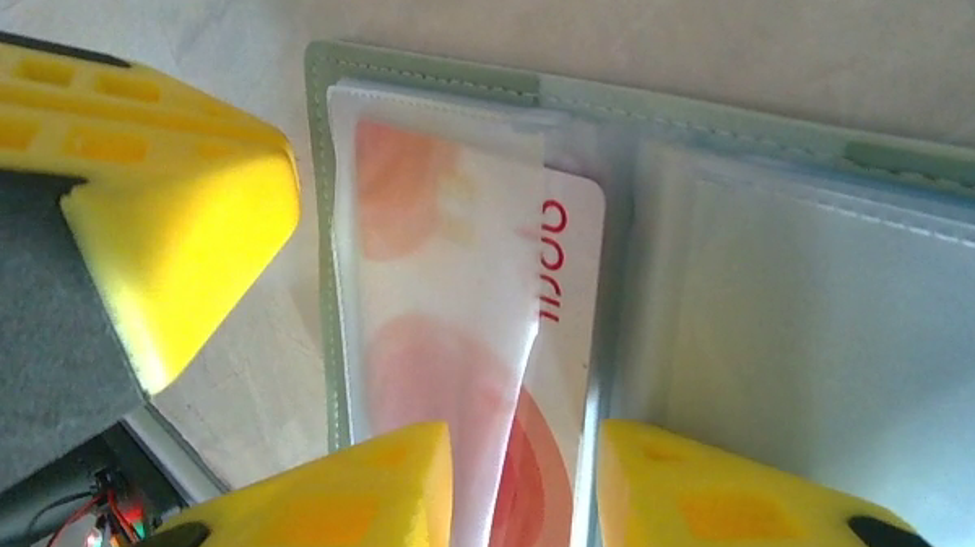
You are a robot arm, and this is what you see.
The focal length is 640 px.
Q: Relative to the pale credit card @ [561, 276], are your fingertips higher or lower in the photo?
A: lower
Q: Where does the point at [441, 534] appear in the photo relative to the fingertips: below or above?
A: below
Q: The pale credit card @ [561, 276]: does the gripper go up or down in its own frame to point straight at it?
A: up
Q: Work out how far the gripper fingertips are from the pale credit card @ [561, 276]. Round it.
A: 3 cm
